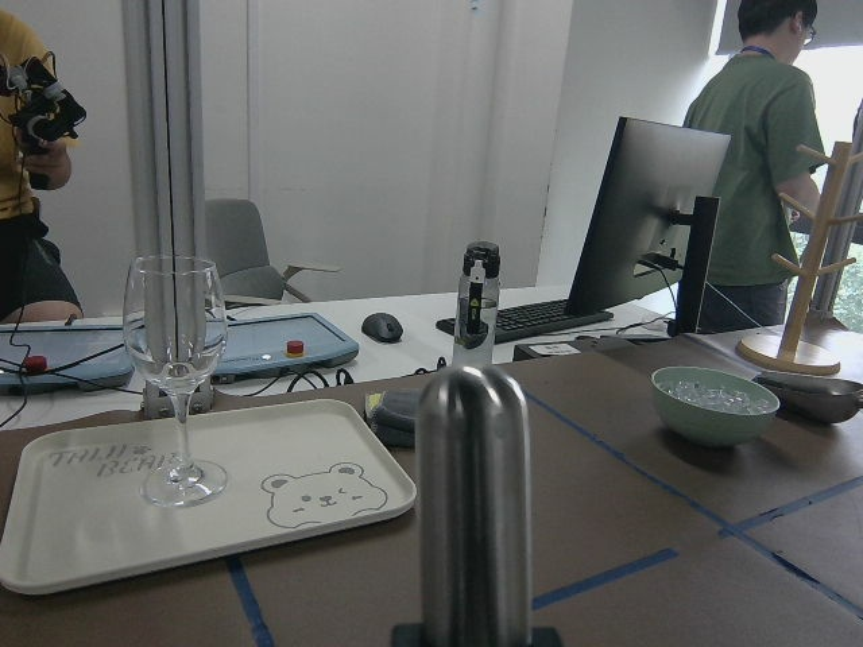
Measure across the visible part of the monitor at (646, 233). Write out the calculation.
True size ≈ 31.4 cm
Edge pixels: (635, 298), (666, 125)
Apparent size = √((666 − 635)² + (298 − 125)²) = 176 px
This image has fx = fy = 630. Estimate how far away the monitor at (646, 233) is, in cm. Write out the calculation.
Depth = focal length × true size / apparent size = 630 × 31.4 / 176 = 112.4 cm
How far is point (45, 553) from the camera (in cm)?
44.6
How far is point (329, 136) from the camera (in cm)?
260.3
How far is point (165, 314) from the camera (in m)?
0.467
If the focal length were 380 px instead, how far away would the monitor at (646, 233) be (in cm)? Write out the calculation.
Depth = focal length × true size / apparent size = 380 × 31.4 / 176 = 67.8 cm
